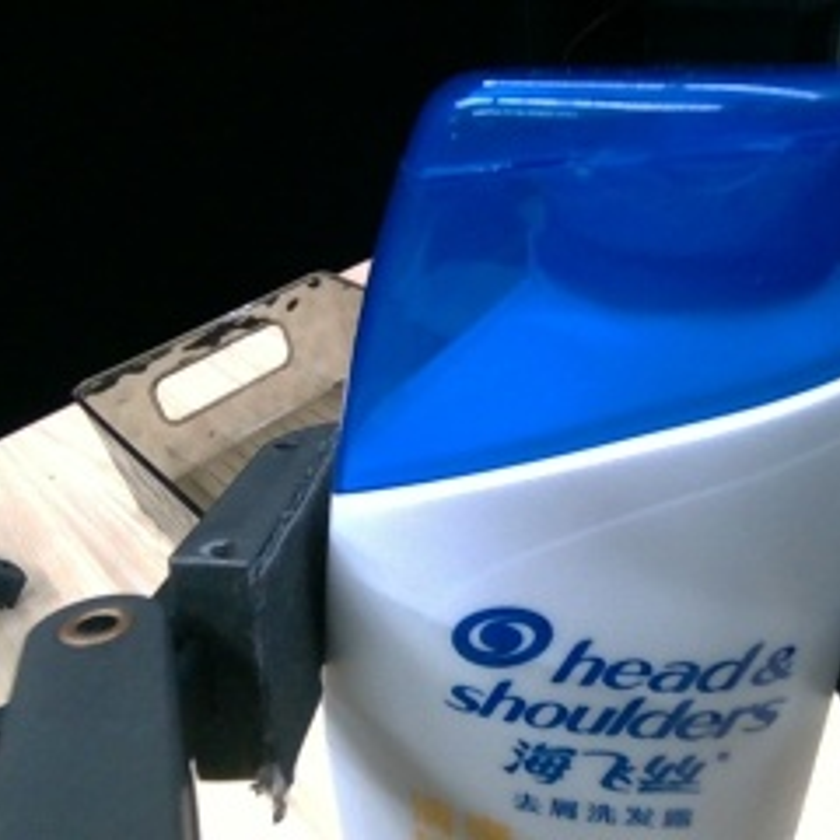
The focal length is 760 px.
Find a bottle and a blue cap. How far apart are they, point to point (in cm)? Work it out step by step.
Bottle: pixel (635, 358), depth ≈ 6.2 cm
Blue cap: pixel (656, 239), depth ≈ 5.9 cm
Difference in the image plane ≈ 0.9 cm
Depth difference = 6.2 - 5.9 = 0.3 cm
Total distance = sqrt(difference in the image plane^2 + depth difference^2) = sqrt(0.9^2 + 0.3^2) = 0.9 cm
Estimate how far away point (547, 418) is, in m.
0.064
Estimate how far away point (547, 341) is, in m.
0.063
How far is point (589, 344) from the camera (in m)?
0.062
